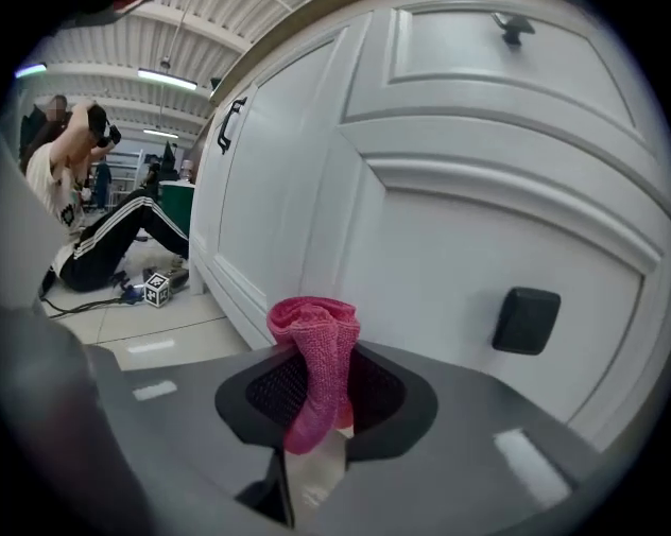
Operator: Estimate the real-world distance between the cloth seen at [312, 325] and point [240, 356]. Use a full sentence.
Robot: Measured in 3D, the distance from the cloth seen at [312, 325] to point [240, 356] is 4.3 centimeters.
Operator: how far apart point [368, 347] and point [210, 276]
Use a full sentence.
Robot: The direct distance between point [368, 347] and point [210, 276] works out to 38.1 centimeters.
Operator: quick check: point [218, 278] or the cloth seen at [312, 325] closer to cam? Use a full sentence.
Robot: From the camera's viewpoint, the closer of point [218, 278] and the cloth seen at [312, 325] is the cloth seen at [312, 325].
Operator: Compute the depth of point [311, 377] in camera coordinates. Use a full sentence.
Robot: As far as I can tell, point [311, 377] is 8.8 centimeters from the camera.
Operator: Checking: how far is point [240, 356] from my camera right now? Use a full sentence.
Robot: Point [240, 356] appears at a camera distance of 7.1 centimeters.
